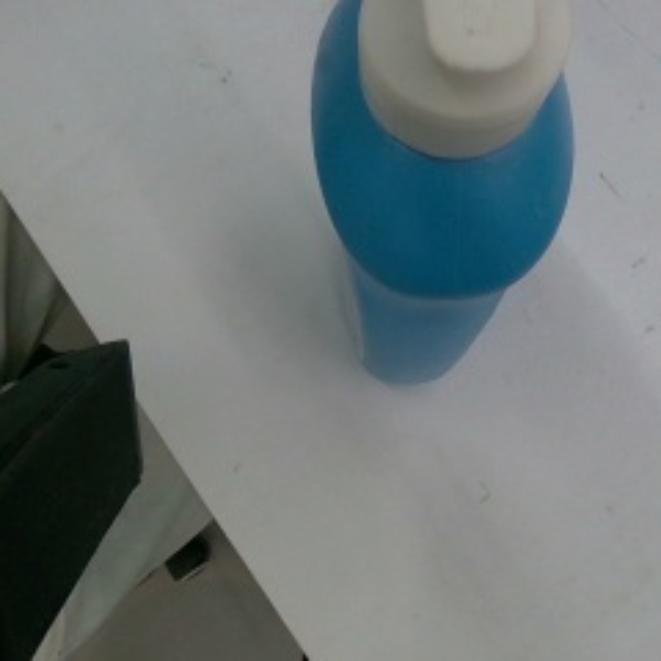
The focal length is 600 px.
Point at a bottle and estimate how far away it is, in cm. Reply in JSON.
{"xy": [442, 97], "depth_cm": 8.6}
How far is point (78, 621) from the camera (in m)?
0.392
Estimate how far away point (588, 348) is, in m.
0.270
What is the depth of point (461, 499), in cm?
25.9
